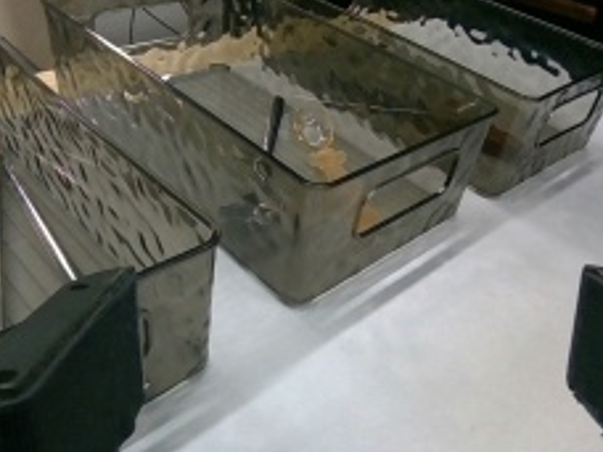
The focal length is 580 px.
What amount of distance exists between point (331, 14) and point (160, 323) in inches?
12.34

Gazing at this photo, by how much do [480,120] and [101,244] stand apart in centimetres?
21.5

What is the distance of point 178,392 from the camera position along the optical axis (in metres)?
0.244

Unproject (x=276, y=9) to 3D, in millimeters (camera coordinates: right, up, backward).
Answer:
(-19, 163, -443)

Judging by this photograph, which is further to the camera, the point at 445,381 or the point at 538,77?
the point at 538,77

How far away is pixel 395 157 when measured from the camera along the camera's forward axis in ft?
0.896

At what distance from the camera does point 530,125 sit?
36.6 cm

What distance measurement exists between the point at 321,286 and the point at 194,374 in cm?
8.0

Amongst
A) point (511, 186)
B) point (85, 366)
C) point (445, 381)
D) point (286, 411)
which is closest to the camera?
point (85, 366)

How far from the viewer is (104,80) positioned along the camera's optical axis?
0.352 meters

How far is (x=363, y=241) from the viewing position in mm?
301

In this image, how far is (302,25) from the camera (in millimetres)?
427

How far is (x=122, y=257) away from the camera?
0.292m

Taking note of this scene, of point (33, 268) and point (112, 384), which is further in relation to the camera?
point (33, 268)

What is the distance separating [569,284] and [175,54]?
34.3 centimetres

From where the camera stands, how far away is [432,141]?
0.291 m

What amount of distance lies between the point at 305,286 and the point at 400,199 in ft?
0.397

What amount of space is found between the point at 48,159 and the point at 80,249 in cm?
5.5

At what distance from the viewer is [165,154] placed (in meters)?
0.329

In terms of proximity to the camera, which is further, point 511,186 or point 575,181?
point 575,181

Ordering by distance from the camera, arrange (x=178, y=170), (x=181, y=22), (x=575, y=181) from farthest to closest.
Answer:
(x=181, y=22) → (x=575, y=181) → (x=178, y=170)

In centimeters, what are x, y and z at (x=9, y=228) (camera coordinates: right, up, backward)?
(-15.7, -0.2, -31.0)

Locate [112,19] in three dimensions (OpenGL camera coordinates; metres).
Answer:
(-0.136, 0.148, -0.423)
